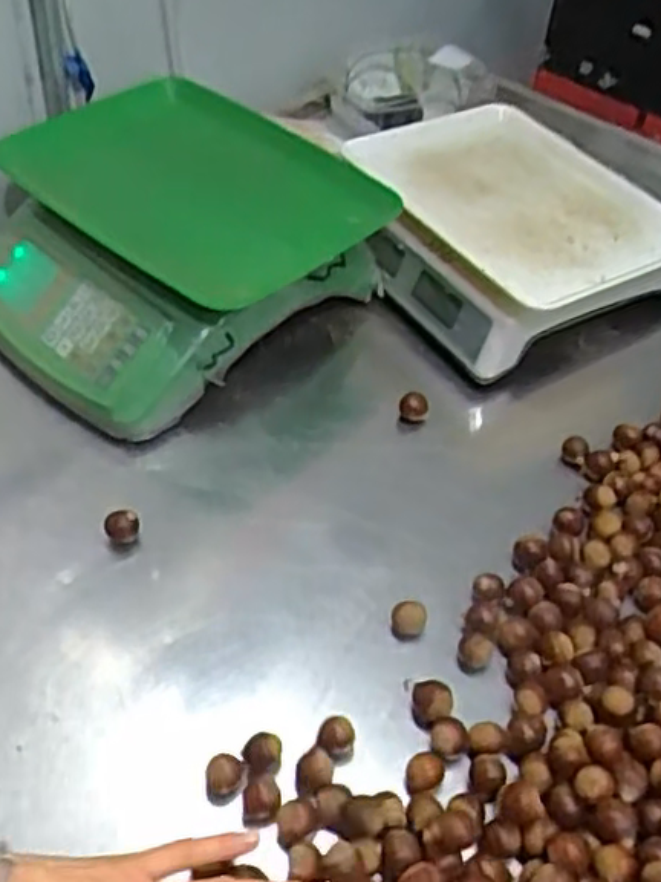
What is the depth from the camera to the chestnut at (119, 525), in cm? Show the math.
Opposite edges: (121, 508), (121, 545)
True span parallel to the image plane: about 2.6 cm
Apparent span = 545 - 508 = 37 px
Focal length: about 930 px
Depth = focal length * true span / apparent span = 930 * 2.6 / 37 = 65.4 cm
